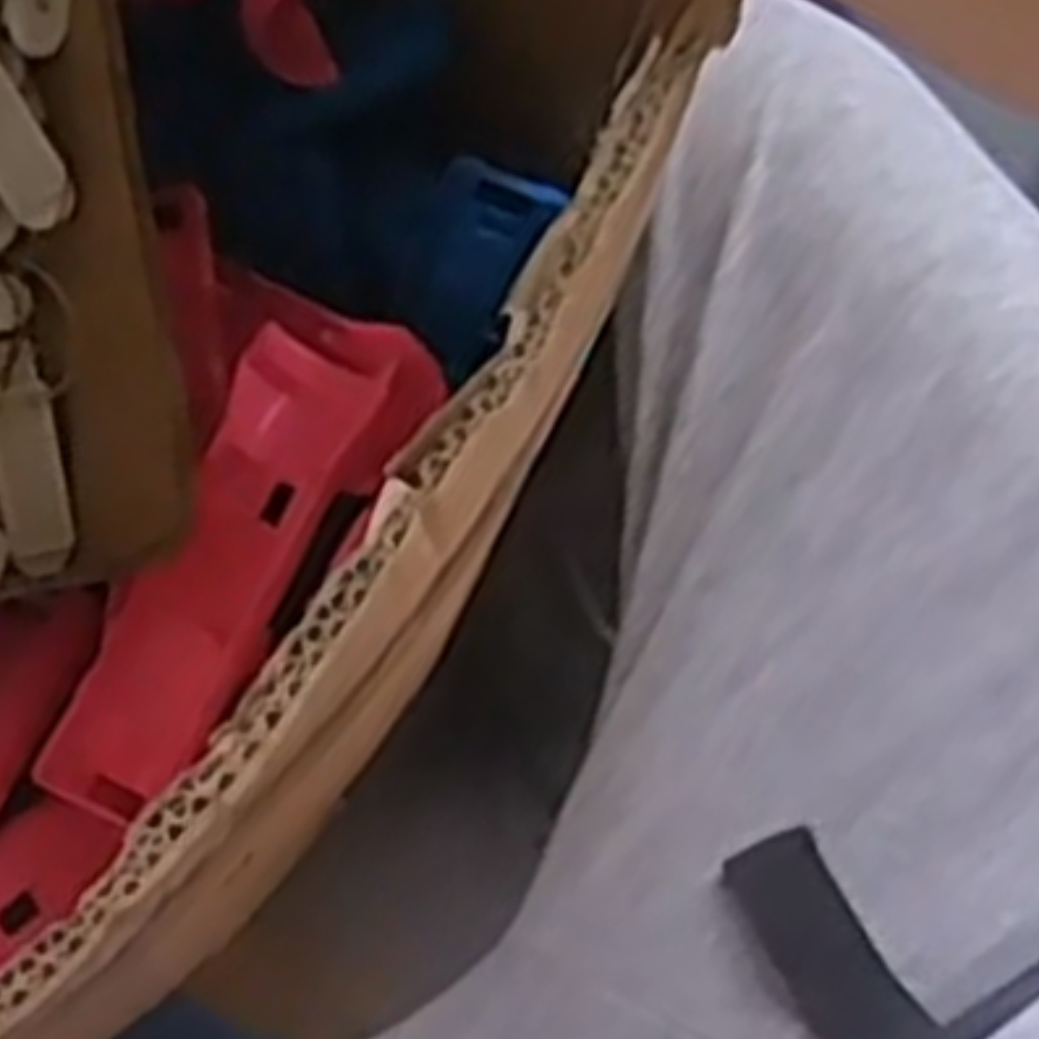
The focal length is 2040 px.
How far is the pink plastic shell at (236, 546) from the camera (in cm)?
61.7
